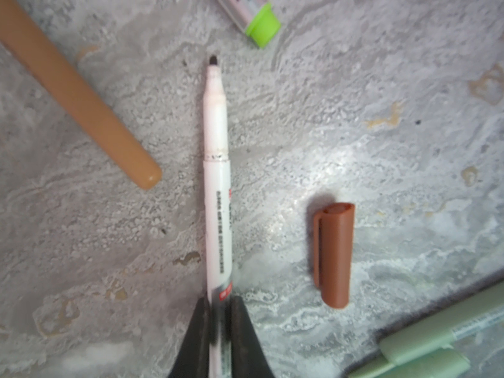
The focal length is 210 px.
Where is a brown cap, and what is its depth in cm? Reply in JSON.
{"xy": [334, 219], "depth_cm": 8.2}
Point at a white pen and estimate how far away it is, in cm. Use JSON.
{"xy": [216, 162], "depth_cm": 7.6}
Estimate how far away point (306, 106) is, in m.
0.082
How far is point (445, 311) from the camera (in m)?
0.103
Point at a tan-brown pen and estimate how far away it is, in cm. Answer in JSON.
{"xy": [1, 15], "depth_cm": 6.1}
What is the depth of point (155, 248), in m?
0.090
